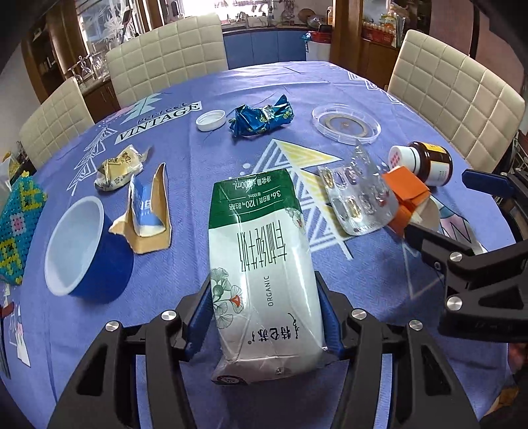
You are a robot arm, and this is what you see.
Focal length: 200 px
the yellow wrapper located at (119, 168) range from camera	19 centimetres
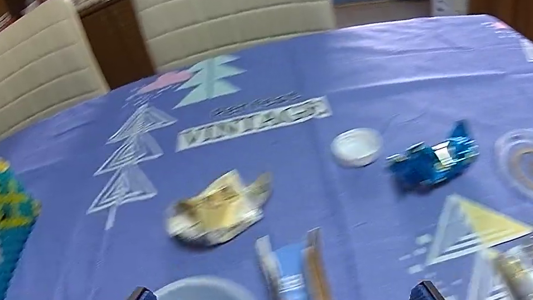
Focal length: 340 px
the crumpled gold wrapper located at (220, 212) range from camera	27 centimetres
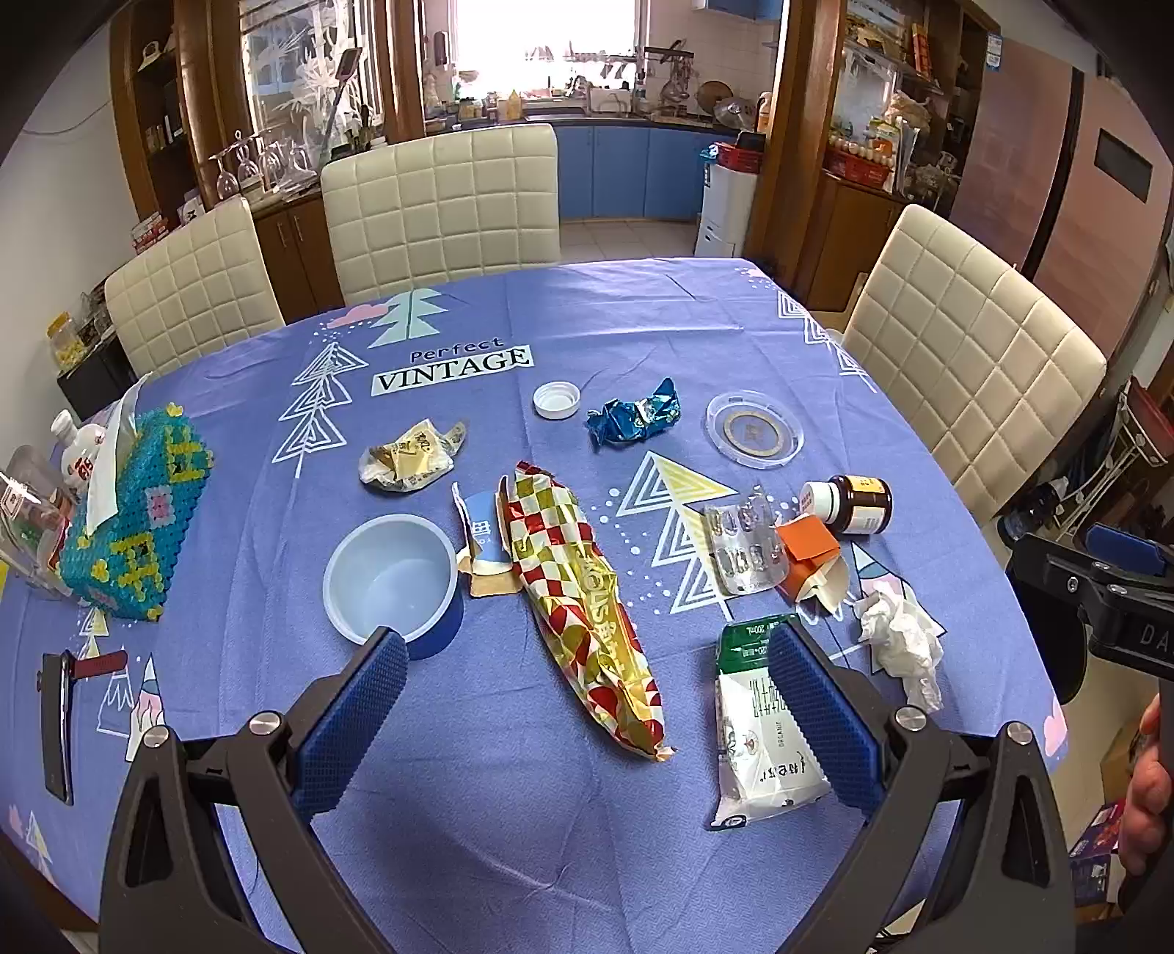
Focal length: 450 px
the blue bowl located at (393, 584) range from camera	29 centimetres
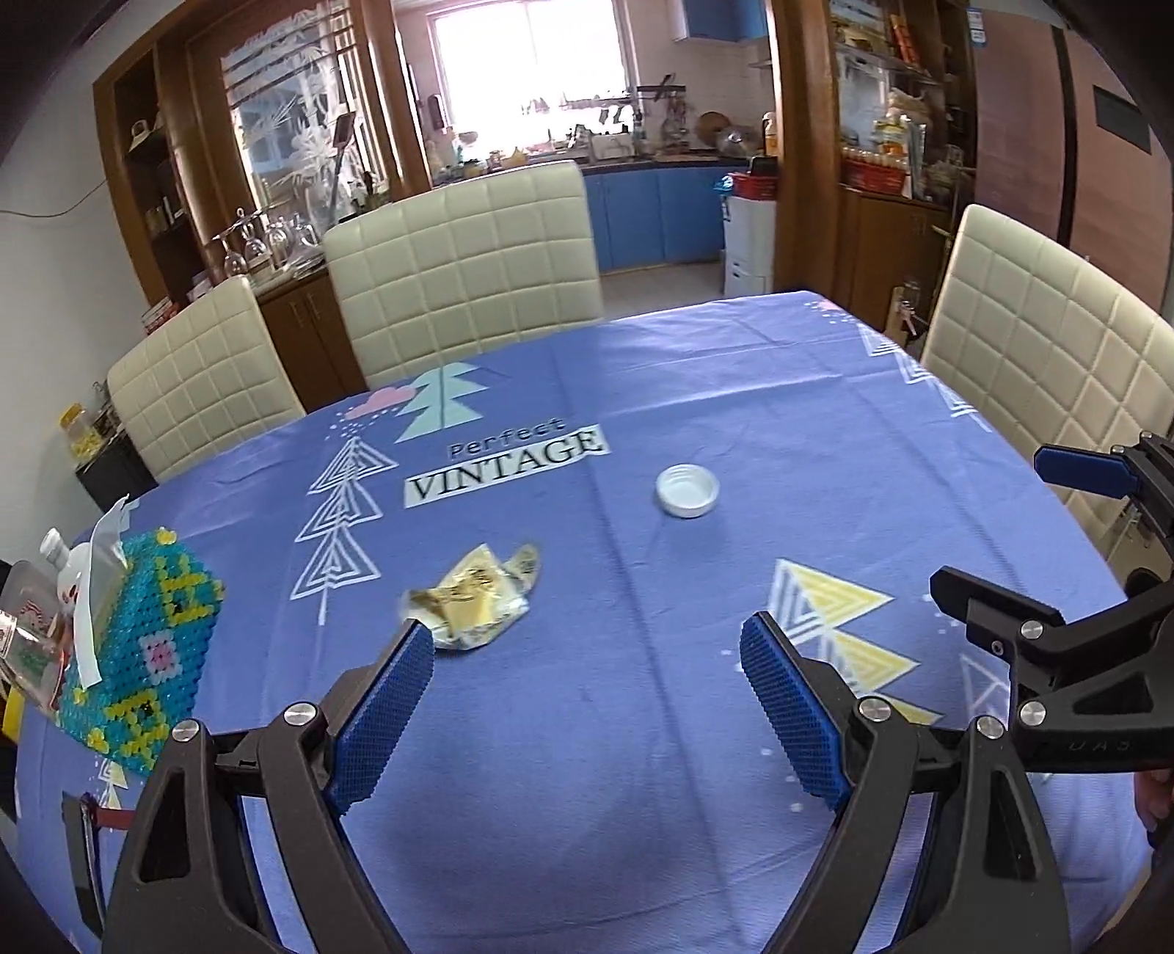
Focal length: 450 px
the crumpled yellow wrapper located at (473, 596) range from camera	25 centimetres
